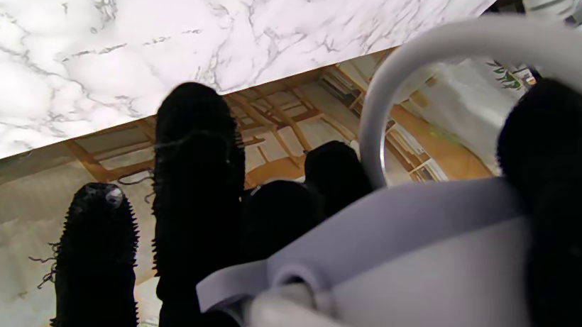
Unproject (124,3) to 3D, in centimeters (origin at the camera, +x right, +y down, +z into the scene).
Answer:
(-12.5, -12.0, 29.5)

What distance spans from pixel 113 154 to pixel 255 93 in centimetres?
36.5

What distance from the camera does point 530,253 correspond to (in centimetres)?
6.3

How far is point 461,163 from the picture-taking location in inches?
38.95

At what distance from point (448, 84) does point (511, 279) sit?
126.7cm

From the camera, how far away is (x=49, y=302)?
54.1cm

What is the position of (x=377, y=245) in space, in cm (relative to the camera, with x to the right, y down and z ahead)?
(1.6, 1.5, 6.9)

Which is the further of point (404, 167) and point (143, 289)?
point (404, 167)

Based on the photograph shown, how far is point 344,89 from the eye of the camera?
3.450ft

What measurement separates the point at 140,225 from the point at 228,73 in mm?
314

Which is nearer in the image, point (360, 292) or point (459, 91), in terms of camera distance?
point (360, 292)

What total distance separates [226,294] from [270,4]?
359mm

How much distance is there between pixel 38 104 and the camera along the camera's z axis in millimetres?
349

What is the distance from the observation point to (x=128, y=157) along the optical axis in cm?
70.7

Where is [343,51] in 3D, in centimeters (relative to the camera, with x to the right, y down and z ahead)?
(8.1, -17.1, 59.7)

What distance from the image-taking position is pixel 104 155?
2.284 feet

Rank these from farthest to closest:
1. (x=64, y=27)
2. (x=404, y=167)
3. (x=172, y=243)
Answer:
(x=404, y=167)
(x=64, y=27)
(x=172, y=243)

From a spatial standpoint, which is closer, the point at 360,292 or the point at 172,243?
the point at 360,292

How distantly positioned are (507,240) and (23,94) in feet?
1.236

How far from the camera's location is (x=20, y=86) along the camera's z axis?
31.7 centimetres

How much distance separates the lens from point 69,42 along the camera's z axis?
30.1 centimetres

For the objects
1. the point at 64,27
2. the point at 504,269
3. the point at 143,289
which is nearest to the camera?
the point at 504,269

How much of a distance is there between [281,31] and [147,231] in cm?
39.0
